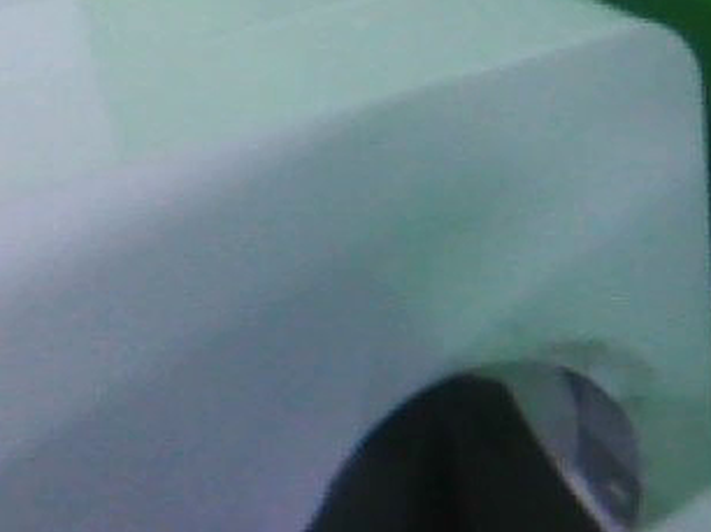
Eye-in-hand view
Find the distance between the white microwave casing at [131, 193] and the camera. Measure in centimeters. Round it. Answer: Around 9 centimeters.
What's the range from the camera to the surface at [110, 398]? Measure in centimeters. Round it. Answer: Looks like 10 centimeters.
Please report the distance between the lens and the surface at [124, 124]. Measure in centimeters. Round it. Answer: Close to 10 centimeters.
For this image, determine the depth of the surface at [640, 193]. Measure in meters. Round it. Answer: It's 0.11 meters away.
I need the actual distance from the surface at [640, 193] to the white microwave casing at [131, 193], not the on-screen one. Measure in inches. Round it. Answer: Looks like 2 inches.
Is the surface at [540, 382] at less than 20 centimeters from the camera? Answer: Yes.
